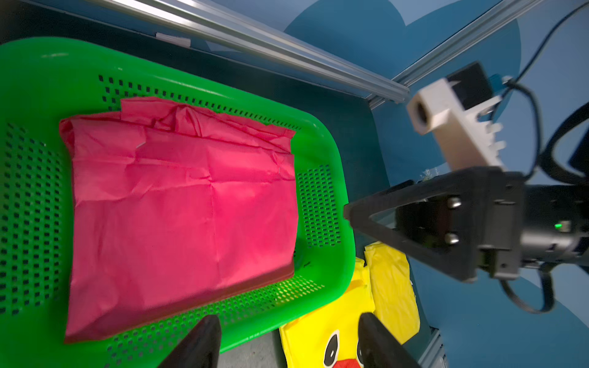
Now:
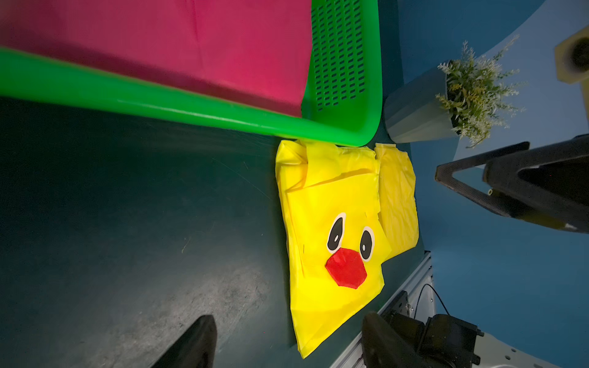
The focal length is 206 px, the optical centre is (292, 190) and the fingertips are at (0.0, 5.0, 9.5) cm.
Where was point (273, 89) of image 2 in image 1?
[270, 263]
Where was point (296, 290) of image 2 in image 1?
out of view
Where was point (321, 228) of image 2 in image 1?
[317, 349]
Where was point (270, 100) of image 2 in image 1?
[268, 273]
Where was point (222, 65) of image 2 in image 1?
[233, 267]
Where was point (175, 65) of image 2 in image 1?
[202, 285]
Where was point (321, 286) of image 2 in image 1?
out of view
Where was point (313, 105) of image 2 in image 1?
[304, 244]
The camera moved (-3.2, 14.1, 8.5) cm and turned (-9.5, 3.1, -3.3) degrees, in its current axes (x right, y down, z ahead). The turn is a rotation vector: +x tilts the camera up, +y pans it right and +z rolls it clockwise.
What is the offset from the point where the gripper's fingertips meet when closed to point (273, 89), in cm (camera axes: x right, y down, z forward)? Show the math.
Match in image 1: (270, 263)
Lens distortion: small, but non-square pixels can throw off triangulation
Estimated depth ≈ 20.6 cm
Right of the camera ≈ -1.9 cm
Down from the camera ≈ -9.5 cm
Offset = (right, down, depth) - fingertips = (-1.9, -9.5, 20.6) - (0.0, 5.0, 9.5) = (-1.9, -14.5, 11.1) cm
Would the fingertips close on that exact spot? no
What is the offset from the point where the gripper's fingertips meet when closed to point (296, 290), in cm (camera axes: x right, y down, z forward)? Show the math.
Match in image 1: out of view, so can't triangulate
Estimated depth ≈ 28.0 cm
Right of the camera ≈ 0.6 cm
Down from the camera ≈ 12.6 cm
Offset = (right, down, depth) - fingertips = (0.6, 12.6, 28.0) - (0.0, 5.0, 9.5) = (0.6, 7.6, 18.5) cm
Would the fingertips close on that exact spot? no
